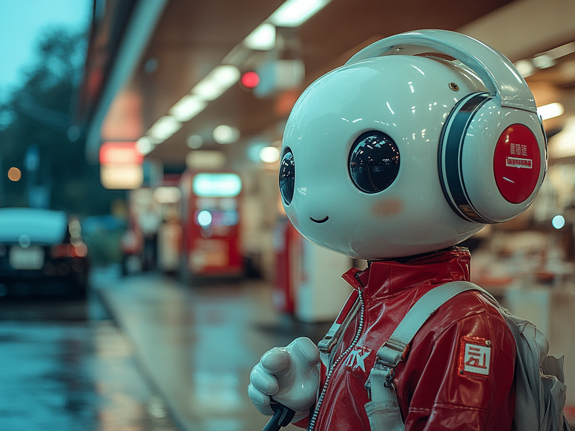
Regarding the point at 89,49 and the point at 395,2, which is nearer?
the point at 395,2

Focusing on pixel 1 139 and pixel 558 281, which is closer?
pixel 558 281

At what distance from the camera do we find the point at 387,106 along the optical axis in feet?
5.53

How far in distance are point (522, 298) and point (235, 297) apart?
685cm

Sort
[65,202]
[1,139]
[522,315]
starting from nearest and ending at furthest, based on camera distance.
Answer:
1. [522,315]
2. [1,139]
3. [65,202]

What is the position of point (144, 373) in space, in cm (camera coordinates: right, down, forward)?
(-132, 146, 599)

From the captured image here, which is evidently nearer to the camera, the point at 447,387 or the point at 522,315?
the point at 447,387

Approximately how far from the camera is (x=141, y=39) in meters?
7.35

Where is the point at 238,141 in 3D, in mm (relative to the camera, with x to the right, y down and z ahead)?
(-1229, -1841, 16079)

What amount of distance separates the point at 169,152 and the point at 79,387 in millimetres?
13962

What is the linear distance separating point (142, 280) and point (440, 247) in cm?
1295

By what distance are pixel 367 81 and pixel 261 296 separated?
365 inches

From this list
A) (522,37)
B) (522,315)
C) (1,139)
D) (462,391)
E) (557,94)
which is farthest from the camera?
(1,139)

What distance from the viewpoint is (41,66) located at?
52662 mm

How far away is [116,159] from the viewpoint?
18.1m

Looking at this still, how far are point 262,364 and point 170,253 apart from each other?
13048 mm

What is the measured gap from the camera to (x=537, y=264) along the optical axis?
613 cm

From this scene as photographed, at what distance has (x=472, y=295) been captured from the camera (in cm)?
166

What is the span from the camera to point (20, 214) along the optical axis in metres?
11.0

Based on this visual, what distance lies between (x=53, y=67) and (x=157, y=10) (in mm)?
51708

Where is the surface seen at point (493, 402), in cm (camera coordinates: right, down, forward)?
(50, 45, 154)

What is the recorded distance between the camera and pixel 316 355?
2000 mm

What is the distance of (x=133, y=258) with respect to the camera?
15363 millimetres
